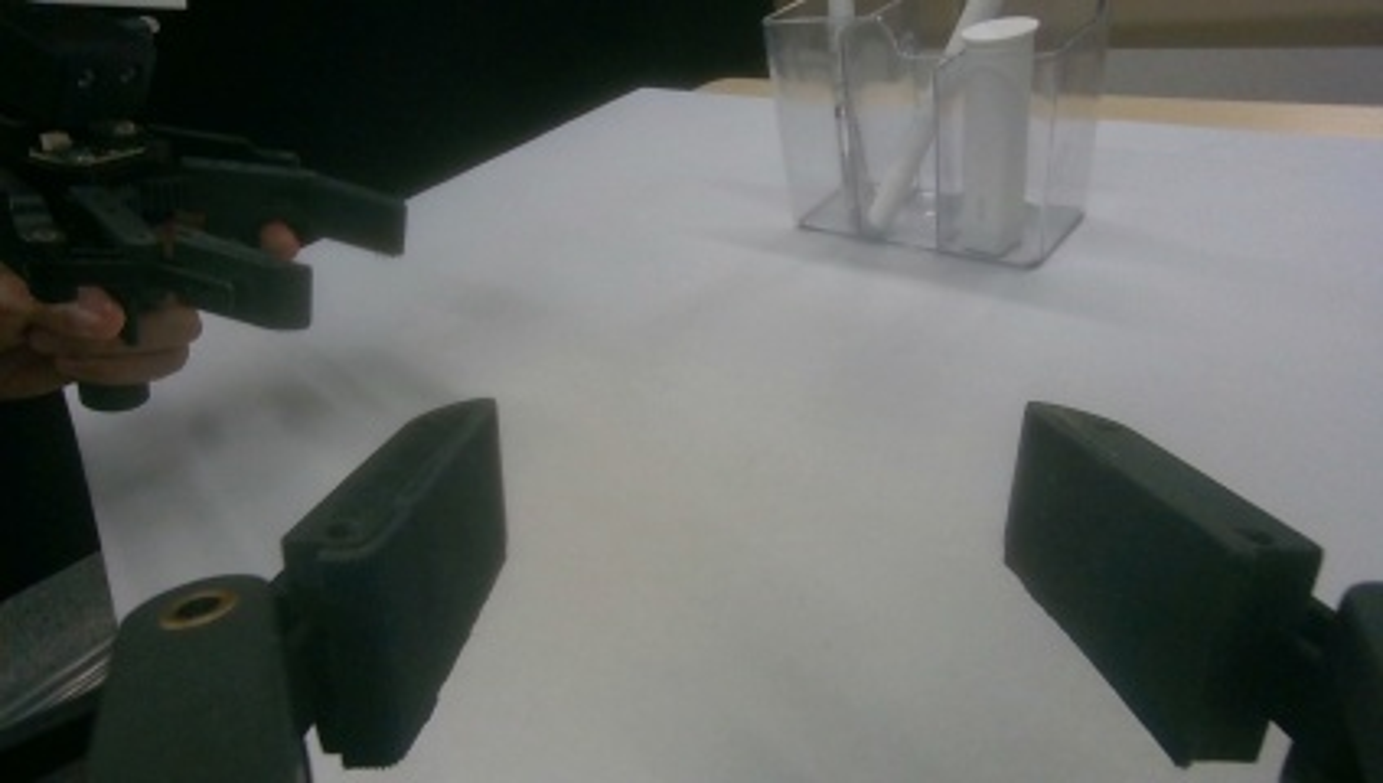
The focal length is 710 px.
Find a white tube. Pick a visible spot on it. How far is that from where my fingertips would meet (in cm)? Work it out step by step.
Where the fingertips would meet: at (746, 433), depth ≈ 11.2 cm
White tube: at (999, 40), depth ≈ 25.5 cm
Ahead = object depth − fingertip depth = 25.5 − 11.2 = 14.3 cm
Right of the fingertips ≈ 10.3 cm
Down from the fingertips ≈ -13.3 cm
Straight-line distance = √(ahead² + right² + down²) = √(14.3² + 10.3² + (-13.3)²) = 22.1 cm
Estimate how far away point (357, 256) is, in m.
0.473
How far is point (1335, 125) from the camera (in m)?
0.379
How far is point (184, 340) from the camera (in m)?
0.281
